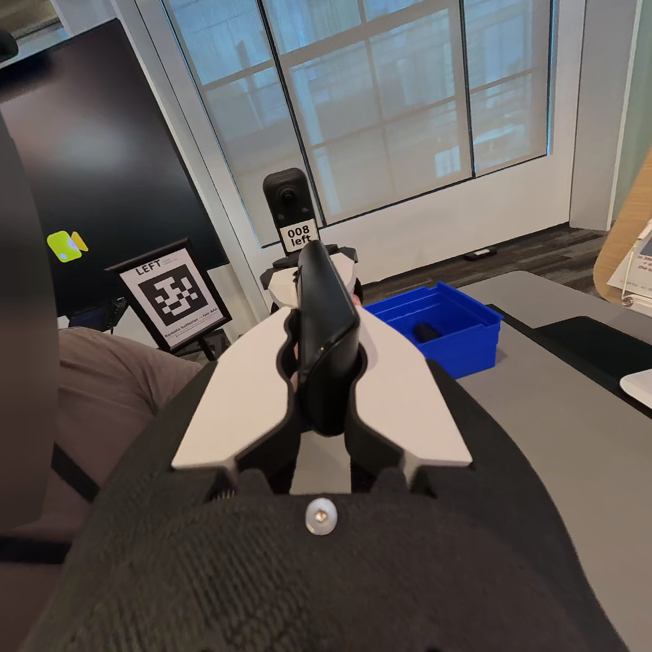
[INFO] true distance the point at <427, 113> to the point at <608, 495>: 3.14 m
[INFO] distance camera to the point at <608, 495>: 0.28 m
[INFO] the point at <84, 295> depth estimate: 1.47 m
